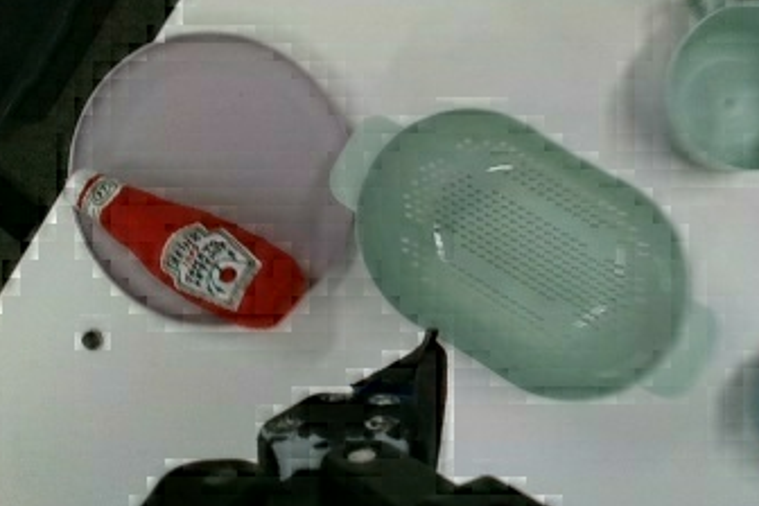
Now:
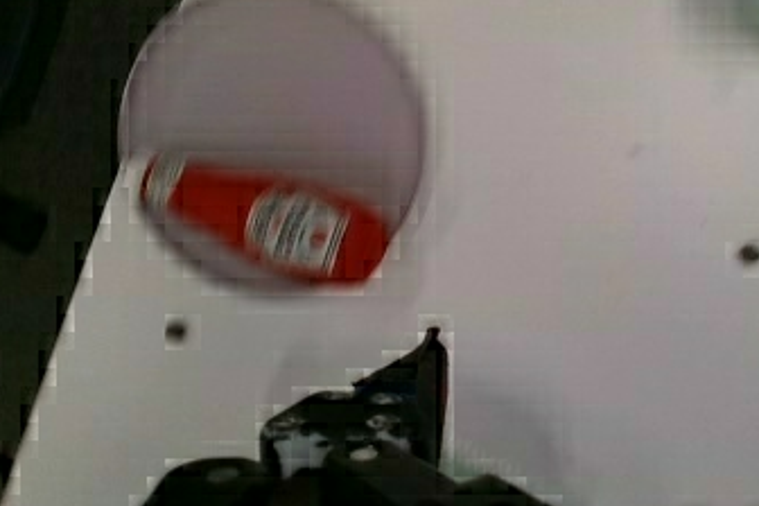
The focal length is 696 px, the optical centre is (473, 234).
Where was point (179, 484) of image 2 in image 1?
on the gripper
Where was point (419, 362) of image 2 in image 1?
on the gripper
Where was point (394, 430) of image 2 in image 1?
on the gripper
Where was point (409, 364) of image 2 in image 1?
on the gripper
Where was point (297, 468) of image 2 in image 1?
on the gripper
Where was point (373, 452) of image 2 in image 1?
on the gripper
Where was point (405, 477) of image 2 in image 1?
on the gripper
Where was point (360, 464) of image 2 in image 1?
on the gripper
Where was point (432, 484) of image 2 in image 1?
on the gripper
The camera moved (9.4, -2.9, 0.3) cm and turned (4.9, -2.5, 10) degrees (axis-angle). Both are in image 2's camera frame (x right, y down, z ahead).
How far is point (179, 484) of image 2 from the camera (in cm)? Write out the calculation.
Same point in image 1: it moves with the camera, so can't triangulate
Depth by eye ~ 9.5 cm
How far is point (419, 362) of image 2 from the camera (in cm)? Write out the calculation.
Same point in image 1: it moves with the camera, so can't triangulate
Depth by eye ~ 13.9 cm
